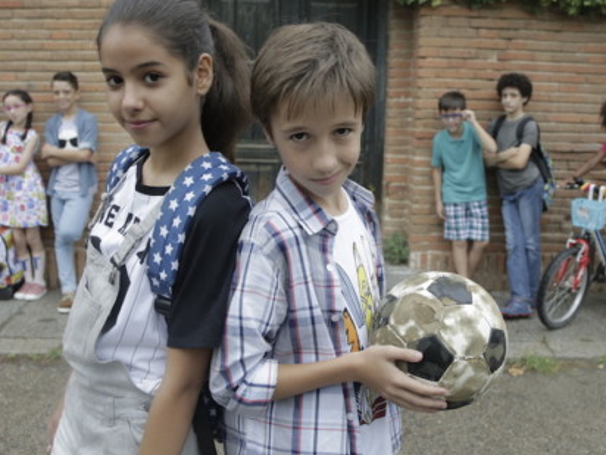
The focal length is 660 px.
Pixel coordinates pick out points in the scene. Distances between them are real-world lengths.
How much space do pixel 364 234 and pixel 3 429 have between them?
315cm

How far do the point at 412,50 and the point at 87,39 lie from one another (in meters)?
3.19

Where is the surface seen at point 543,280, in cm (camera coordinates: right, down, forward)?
(201, 44, 555)

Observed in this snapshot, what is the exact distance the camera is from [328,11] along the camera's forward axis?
6850 millimetres

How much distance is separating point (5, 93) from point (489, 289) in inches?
202

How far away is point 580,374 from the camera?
4.85 m

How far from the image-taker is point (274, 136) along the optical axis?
1.58 m

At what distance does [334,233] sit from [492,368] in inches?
19.3

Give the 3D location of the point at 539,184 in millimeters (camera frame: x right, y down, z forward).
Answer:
(2136, -387, 5989)

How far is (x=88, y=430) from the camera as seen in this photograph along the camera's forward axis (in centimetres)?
159

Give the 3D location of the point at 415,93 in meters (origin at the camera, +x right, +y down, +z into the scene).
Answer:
(1.11, -1.32, 6.48)

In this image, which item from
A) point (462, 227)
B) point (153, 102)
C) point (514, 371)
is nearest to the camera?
point (153, 102)

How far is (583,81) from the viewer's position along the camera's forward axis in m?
6.42

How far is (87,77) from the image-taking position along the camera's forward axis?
6330 millimetres

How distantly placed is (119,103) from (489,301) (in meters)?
1.01

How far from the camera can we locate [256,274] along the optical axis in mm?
1438

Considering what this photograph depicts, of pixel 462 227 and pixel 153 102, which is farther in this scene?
pixel 462 227

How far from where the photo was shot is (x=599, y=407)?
4318 millimetres

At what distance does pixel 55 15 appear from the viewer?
6264 millimetres

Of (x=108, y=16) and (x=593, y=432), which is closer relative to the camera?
(x=108, y=16)

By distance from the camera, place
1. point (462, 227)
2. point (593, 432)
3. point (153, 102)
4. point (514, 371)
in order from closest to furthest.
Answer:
1. point (153, 102)
2. point (593, 432)
3. point (514, 371)
4. point (462, 227)

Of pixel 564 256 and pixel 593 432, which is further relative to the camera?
pixel 564 256

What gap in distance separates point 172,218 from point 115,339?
1.07ft
